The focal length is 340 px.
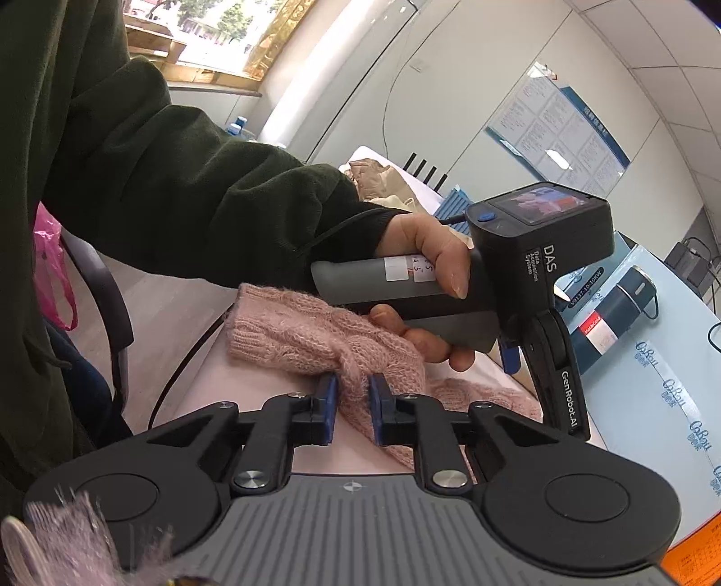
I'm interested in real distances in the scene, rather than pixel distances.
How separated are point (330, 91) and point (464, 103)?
3.332 feet

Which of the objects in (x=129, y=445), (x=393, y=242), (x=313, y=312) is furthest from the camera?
(x=393, y=242)

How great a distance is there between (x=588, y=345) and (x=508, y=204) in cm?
40.0

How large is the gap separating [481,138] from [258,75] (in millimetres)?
1704

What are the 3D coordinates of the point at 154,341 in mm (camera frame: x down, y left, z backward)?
(122, 629, -922)

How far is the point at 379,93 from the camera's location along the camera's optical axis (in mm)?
2014

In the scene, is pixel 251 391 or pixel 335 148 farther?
pixel 335 148

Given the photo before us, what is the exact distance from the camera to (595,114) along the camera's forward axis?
1.88m

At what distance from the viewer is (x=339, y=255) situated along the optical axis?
8.29 inches

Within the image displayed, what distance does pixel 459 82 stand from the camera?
1938 millimetres

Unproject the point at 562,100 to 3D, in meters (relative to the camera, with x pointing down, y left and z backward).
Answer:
(-1.573, -1.614, -1.887)

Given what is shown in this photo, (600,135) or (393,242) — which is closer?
(393,242)

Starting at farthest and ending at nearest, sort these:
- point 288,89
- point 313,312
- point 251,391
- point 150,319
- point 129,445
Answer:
point 288,89 → point 150,319 → point 313,312 → point 251,391 → point 129,445

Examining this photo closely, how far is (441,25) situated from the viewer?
1.72m

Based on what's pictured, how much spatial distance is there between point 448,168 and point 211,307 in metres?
1.94

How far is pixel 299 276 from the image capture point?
210 millimetres

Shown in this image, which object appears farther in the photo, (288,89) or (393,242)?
(288,89)

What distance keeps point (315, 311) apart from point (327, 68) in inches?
75.51

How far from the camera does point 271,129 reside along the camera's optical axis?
6.052 ft

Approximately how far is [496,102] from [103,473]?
105.75 inches

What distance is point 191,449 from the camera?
0.06 m

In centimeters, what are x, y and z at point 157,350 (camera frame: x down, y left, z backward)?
(14.6, 61.1, -91.2)

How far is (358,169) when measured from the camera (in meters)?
0.46
